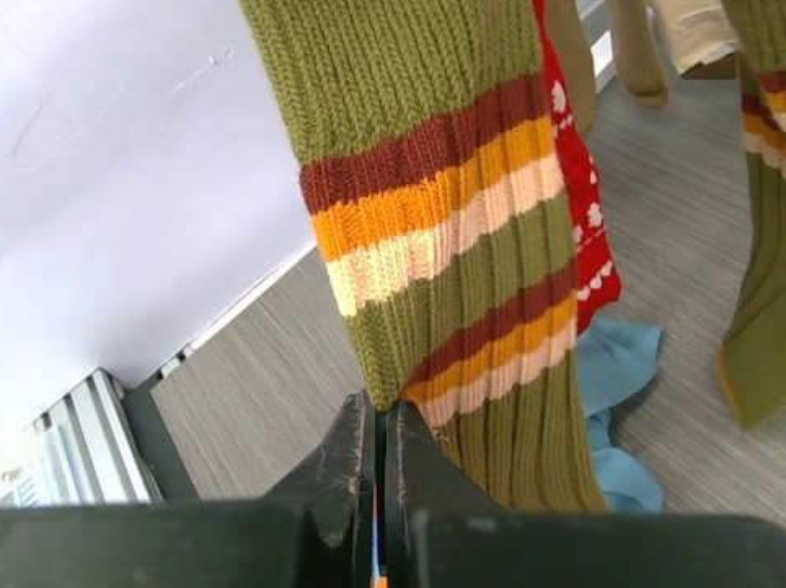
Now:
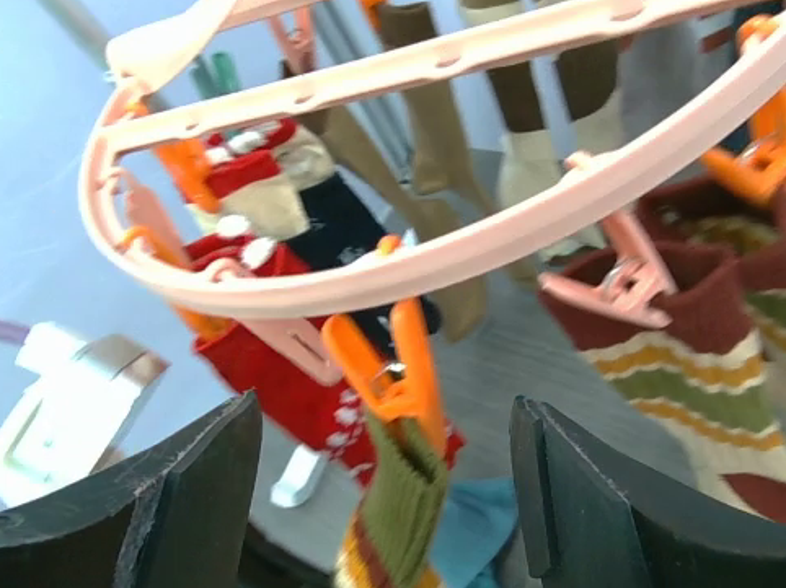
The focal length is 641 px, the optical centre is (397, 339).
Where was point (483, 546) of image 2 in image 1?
[606, 389]
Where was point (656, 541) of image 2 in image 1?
on the gripper
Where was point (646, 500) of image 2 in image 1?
on the gripper
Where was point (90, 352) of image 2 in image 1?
moved
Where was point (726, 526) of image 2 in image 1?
on the gripper
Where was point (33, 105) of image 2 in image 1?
out of view
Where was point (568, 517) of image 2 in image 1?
on the gripper
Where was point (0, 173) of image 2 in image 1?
out of view
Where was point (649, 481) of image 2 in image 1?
on the gripper
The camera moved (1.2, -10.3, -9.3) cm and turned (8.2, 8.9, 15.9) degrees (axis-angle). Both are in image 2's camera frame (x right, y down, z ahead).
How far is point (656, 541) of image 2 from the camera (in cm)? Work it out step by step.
Same point in image 1: it moves with the camera, so can't triangulate
Depth ≈ 7.3 cm
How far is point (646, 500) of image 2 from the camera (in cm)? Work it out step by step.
Same point in image 1: it moves with the camera, so can't triangulate
Depth ≈ 8.6 cm
